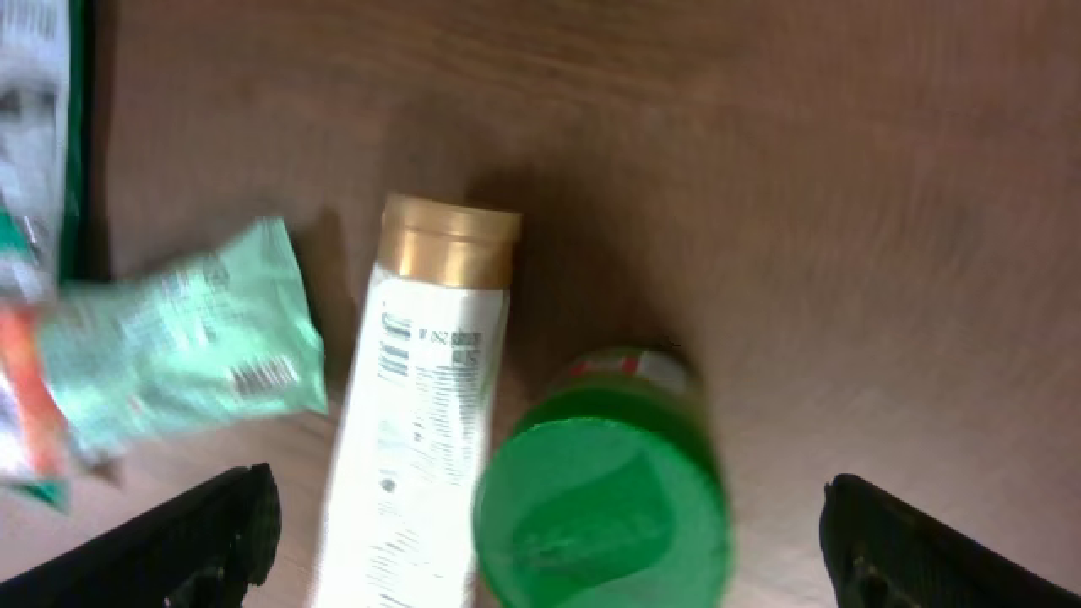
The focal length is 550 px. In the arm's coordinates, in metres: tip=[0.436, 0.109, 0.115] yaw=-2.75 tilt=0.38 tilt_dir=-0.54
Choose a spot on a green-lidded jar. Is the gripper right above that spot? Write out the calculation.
Green-lidded jar: at (602, 534)
Where the gripper would land: (573, 426)
Offset right in the picture ≈ 0.008 m
Offset up in the picture ≈ -0.027 m
Picture right, in the arm's axes = (cos(yaw), sin(yaw)) = (cos(-2.75), sin(-2.75)) = (-0.924, -0.382)
Picture up, in the arm's axes = (-sin(yaw), cos(yaw)) = (0.382, -0.924)
Move = offset right · picture right + offset up · picture up = 0.008 · (-0.924, -0.382) + (-0.027) · (0.382, -0.924) = (-0.018, 0.022) m
Target = tip + move = (0.436, 0.109) + (-0.018, 0.022) = (0.418, 0.131) m
Distance to move = √((-0.018)² + 0.022²) = 0.028 m
Lined up (within 0.02 m)? 0.028 ≥ 0.02, so no
